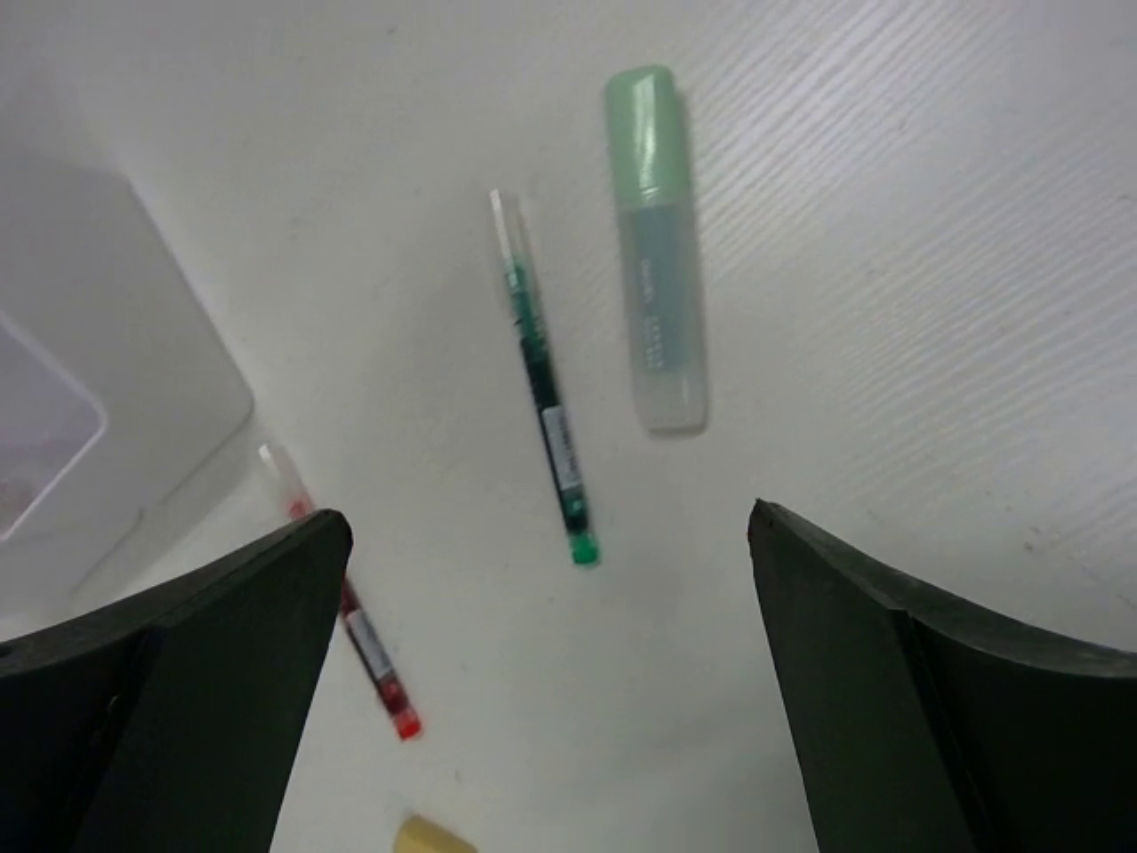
Side to side, the width of the green highlighter is about 1.0 inches.
distance from the green pen near column 548, row 407 to the green highlighter near column 652, row 251 is roughly 2.6 inches
In camera coordinates, the green highlighter has a depth of 9.1 inches.
The longest side of the green highlighter is approximately 4.9 inches.
